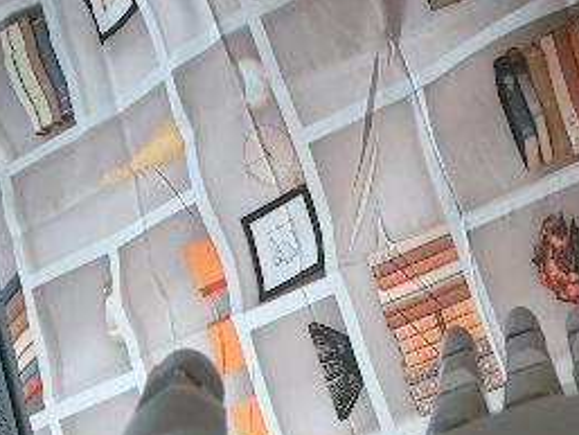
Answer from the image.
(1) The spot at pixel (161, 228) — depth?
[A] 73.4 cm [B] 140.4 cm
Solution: [A] 73.4 cm
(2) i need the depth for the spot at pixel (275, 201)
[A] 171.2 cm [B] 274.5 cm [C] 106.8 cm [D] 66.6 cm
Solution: [D] 66.6 cm
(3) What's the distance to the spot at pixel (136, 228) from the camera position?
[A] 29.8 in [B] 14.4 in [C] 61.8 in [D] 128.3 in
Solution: [A] 29.8 in
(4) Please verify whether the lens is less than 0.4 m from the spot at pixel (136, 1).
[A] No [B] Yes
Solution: [A] No
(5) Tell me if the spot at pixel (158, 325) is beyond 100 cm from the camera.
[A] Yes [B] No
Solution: [B] No
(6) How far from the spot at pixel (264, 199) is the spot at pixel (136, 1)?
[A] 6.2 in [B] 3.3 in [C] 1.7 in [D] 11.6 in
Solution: [D] 11.6 in
